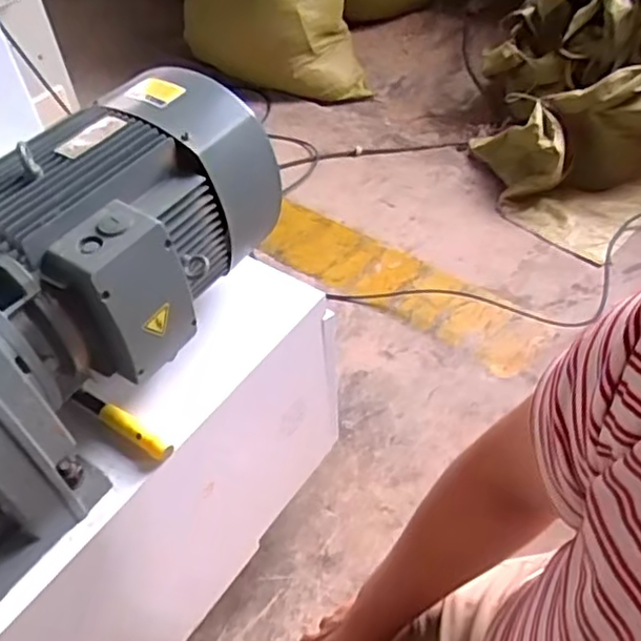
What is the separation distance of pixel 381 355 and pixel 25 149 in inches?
47.32

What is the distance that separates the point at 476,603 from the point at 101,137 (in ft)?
2.202

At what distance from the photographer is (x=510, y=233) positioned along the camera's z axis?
214.6cm

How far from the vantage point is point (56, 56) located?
2122mm

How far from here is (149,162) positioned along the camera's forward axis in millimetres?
786

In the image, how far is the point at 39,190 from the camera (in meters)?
0.735

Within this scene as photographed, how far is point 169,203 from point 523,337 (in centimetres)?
124.4

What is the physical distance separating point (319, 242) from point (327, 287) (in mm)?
268

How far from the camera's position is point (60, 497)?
2.428ft

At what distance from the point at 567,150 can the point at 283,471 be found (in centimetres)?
148.3

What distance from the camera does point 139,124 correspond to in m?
0.815

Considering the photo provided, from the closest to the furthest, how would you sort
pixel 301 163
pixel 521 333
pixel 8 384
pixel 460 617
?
pixel 460 617, pixel 8 384, pixel 521 333, pixel 301 163

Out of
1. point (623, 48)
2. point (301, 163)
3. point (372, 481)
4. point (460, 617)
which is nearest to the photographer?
point (460, 617)

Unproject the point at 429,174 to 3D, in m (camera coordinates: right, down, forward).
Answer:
(0.411, -0.550, 2.482)

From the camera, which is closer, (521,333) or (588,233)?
(521,333)

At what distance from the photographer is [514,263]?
80.77 inches

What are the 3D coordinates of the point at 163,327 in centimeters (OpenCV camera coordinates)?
(-18.6, 0.8, 77.7)

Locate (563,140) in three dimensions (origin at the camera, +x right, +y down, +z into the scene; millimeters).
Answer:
(760, -563, 2051)

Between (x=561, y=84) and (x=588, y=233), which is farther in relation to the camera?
(x=561, y=84)

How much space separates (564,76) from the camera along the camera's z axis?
237.2cm

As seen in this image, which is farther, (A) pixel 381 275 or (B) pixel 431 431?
(A) pixel 381 275

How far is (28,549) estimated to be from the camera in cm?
76.1

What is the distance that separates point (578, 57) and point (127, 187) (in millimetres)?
2047
